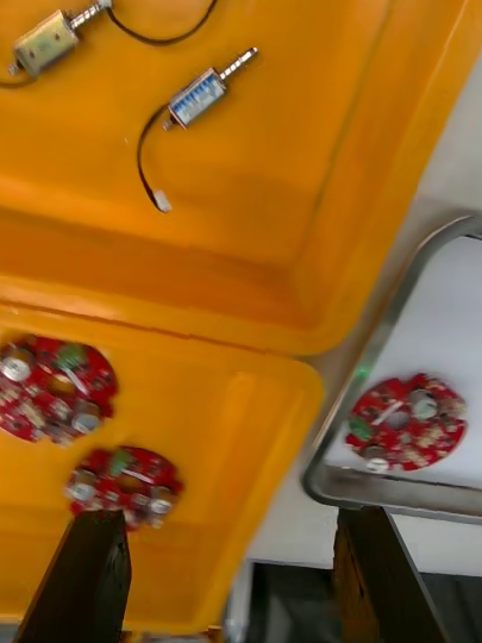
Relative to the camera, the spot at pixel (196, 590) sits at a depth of 16.3 in.
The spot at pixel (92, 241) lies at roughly 10.5 in from the camera.
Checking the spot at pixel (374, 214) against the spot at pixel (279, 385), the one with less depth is the spot at pixel (374, 214).
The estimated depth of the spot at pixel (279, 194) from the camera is 10.8 in.
